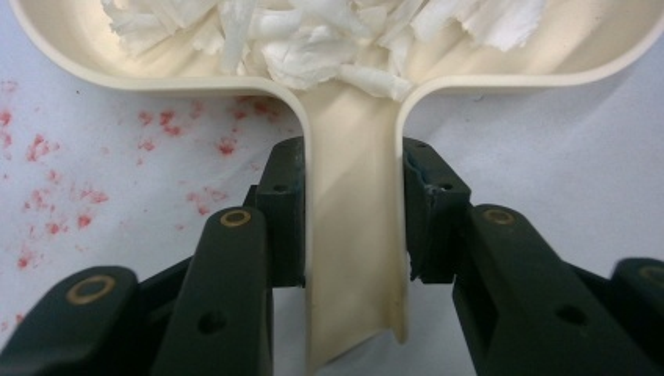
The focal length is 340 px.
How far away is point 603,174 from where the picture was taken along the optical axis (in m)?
0.110

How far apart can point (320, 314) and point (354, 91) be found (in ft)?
0.205

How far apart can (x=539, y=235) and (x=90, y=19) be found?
0.125 meters

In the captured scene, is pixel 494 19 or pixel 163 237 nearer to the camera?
pixel 494 19

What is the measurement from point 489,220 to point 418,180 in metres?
0.018

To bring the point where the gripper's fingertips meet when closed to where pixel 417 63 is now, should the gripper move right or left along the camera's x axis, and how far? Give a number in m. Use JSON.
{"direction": "right", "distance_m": 0.019}

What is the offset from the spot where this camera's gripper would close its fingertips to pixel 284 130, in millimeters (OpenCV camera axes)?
(-20, -14, 1)

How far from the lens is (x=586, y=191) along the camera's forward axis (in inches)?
4.33

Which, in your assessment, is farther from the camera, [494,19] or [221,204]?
[221,204]

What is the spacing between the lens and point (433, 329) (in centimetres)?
11.2

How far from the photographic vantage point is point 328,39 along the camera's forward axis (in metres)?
0.091

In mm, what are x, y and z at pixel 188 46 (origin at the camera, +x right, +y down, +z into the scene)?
(-41, -40, 96)

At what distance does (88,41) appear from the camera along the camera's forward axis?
0.094m

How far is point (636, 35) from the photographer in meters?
0.088

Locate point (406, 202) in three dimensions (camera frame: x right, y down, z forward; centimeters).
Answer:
(1.9, 0.4, 8.7)

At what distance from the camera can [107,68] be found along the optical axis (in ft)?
0.304

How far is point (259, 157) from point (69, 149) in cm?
6.3

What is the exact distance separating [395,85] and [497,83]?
26 mm

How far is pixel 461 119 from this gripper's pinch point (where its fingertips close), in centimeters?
4.1

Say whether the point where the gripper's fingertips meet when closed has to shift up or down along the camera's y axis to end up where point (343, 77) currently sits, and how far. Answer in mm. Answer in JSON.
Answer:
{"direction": "up", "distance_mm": 26}

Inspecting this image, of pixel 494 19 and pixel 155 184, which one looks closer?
pixel 494 19

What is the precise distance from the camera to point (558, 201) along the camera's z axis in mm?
110

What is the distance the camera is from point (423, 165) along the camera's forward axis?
0.083 metres

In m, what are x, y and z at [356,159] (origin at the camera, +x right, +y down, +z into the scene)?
(0.007, -0.008, 0.097)

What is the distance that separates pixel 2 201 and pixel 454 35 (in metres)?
0.152
